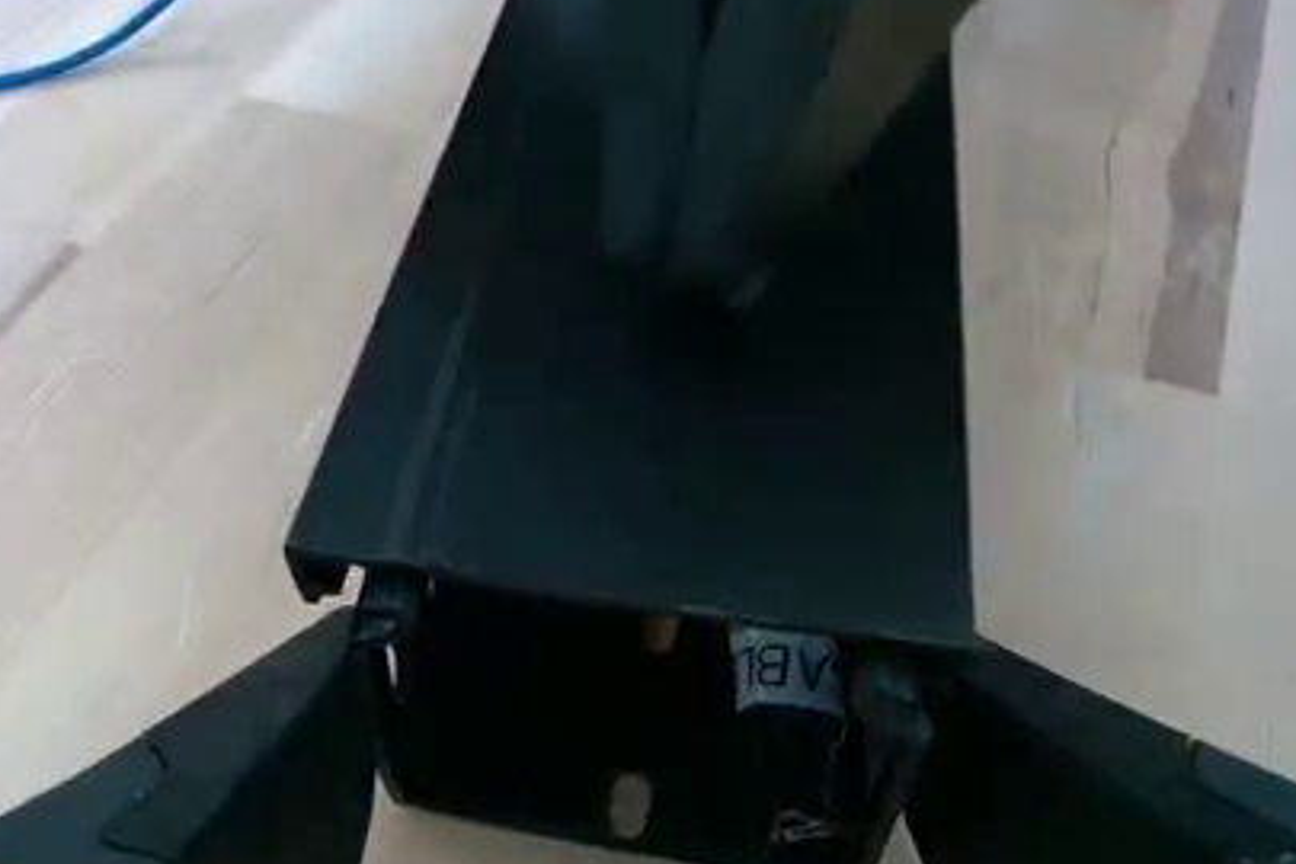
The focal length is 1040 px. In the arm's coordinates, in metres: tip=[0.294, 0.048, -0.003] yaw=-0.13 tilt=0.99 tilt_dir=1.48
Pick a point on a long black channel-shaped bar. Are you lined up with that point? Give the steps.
Long black channel-shaped bar: at (670, 446)
Where the gripper would land if lowered vertically: (641, 663)
Error right in the picture ≈ 0.002 m
Error up in the picture ≈ 0.007 m
Picture right, in the arm's axes = (cos(yaw), sin(yaw)) = (cos(-0.13), sin(-0.13)) = (0.992, -0.130)
Picture up, in the arm's axes = (-sin(yaw), cos(yaw)) = (0.130, 0.992)
Move = error right × picture right + error up × picture up = 0.002 × (0.992, -0.130) + 0.007 × (0.130, 0.992) = (0.003, 0.007) m
New position = tip + move = (0.294, 0.048) + (0.003, 0.007) = (0.297, 0.055) m
Length of the move = √(0.003² + 0.007²) = 0.008 m
Lined up (within 0.02 m)? 0.008 < 0.02, so yes
